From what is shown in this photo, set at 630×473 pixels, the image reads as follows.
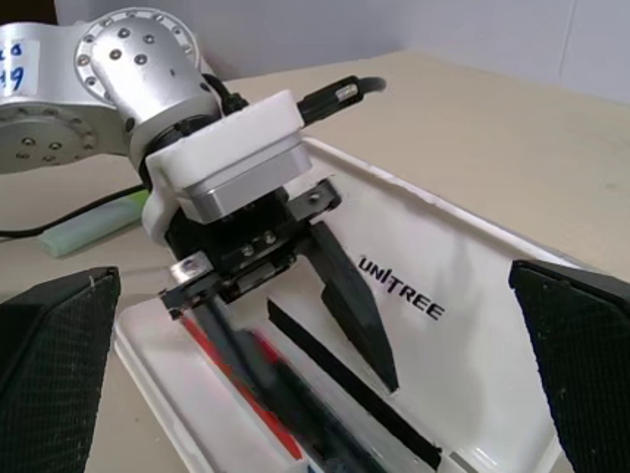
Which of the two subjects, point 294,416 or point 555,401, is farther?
point 294,416

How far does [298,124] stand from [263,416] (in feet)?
0.448

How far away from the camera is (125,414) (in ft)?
0.883

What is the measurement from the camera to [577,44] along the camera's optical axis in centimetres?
79.8

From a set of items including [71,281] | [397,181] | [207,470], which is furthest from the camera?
[397,181]

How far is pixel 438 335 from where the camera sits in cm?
25.8

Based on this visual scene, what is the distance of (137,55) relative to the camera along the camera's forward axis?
248 mm

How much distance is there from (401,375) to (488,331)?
0.162ft

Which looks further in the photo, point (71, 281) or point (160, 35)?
point (160, 35)

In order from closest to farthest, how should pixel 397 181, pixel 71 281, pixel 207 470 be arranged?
1. pixel 71 281
2. pixel 207 470
3. pixel 397 181

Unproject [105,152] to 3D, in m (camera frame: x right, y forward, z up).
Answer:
(-0.102, 0.275, 0.041)

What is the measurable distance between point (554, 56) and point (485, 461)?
73.1 cm

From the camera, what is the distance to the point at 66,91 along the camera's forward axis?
0.798 feet

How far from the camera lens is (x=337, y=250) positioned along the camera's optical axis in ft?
0.831

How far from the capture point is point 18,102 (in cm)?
23.6

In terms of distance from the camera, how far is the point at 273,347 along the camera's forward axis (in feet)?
0.990

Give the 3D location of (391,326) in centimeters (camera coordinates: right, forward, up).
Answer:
(3.6, 27.7, -4.2)

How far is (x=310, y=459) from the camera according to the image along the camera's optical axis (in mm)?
235

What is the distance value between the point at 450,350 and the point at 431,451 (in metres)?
0.043

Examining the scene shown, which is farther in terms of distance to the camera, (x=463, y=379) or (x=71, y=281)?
(x=463, y=379)

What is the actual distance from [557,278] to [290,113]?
0.392 ft

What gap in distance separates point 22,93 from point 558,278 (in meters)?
0.228

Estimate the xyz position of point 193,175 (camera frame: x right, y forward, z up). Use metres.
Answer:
(-0.039, 0.184, 0.020)
